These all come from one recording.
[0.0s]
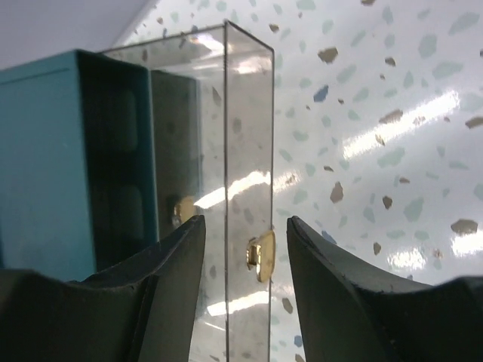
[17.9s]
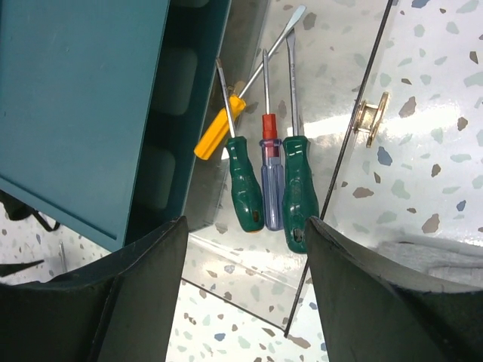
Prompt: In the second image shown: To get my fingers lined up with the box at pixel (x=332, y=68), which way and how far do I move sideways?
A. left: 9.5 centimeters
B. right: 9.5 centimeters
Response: B.

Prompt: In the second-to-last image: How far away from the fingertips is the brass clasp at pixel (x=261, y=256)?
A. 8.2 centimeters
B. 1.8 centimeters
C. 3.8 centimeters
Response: A.

